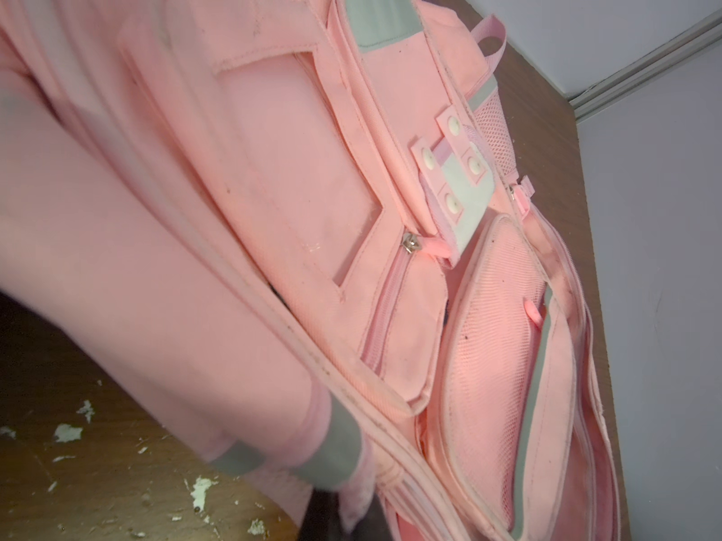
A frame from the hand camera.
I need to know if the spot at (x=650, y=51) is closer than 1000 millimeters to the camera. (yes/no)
yes
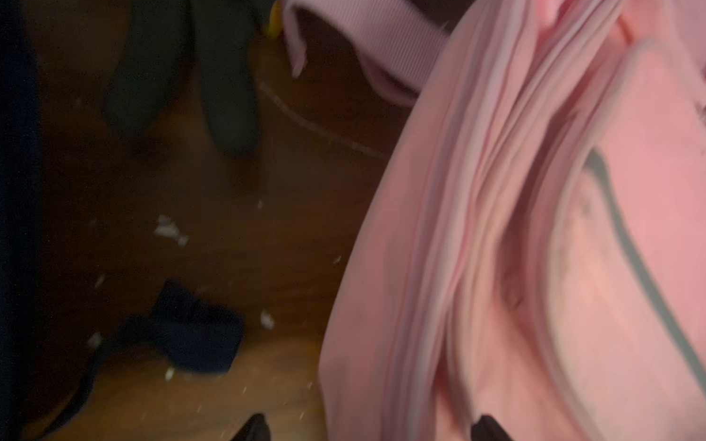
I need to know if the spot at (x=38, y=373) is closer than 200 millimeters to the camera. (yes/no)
yes
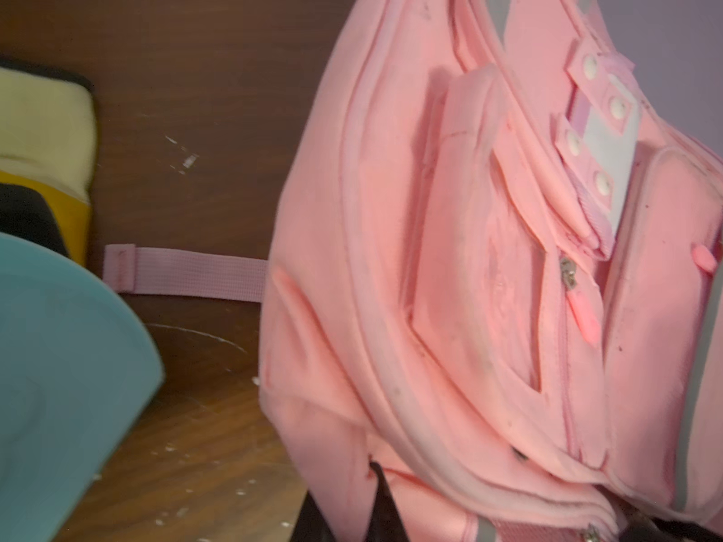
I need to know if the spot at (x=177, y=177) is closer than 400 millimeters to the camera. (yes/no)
yes
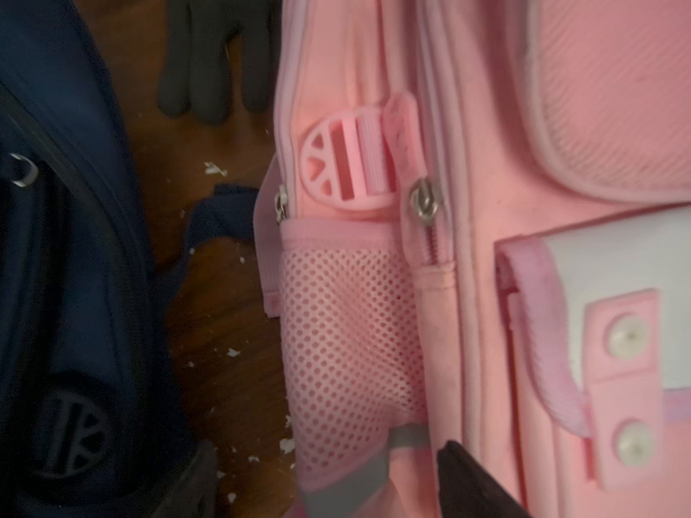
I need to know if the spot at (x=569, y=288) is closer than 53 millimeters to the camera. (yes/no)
no
